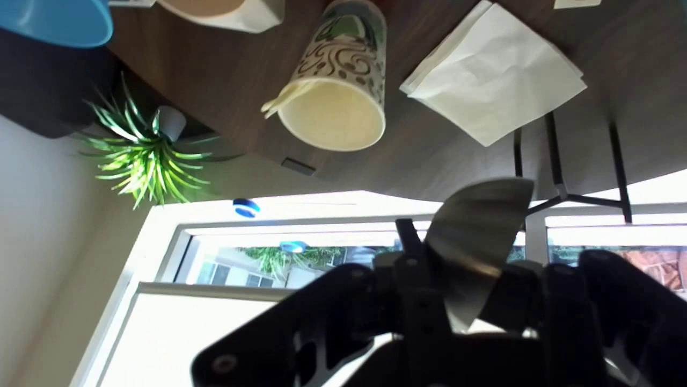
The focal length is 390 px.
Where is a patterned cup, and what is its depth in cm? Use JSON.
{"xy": [343, 59], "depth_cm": 29.1}
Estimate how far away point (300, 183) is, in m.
1.131
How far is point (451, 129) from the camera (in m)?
0.472
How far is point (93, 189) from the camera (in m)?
1.443
